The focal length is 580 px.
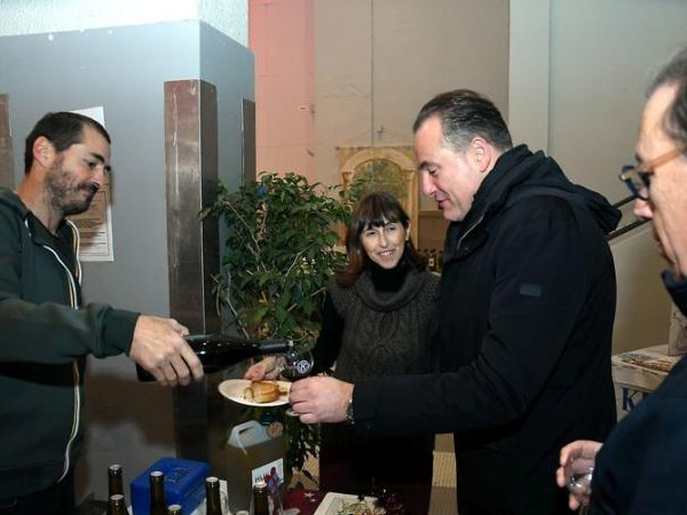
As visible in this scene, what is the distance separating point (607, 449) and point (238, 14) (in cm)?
258

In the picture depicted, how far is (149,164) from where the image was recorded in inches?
94.8

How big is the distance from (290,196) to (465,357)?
1.25m

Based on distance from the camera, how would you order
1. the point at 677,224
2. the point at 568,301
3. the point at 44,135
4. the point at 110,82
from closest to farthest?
the point at 677,224
the point at 568,301
the point at 44,135
the point at 110,82

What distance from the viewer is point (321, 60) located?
6.11 metres

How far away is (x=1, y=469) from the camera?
1605mm

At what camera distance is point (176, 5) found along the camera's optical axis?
235cm

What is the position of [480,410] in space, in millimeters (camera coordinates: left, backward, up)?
(-297, -1261, -332)

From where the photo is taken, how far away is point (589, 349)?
4.43 ft

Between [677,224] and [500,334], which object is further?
[500,334]

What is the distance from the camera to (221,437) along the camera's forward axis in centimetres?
253

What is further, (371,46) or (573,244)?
(371,46)

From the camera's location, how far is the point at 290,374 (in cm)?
172

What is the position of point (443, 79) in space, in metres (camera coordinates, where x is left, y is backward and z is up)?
(-1.02, -5.93, 1.82)

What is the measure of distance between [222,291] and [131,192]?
563mm

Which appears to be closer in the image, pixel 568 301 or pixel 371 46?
pixel 568 301

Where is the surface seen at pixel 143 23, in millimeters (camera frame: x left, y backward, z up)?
(820, -2381, 961)

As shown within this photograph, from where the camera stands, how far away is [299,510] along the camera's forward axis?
1.78m

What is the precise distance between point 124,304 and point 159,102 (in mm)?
862

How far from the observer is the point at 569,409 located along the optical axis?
1.37m

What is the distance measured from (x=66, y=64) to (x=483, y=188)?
6.26 feet

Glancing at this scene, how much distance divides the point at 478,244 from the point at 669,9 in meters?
4.21

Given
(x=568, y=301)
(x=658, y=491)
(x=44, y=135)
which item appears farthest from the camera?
(x=44, y=135)
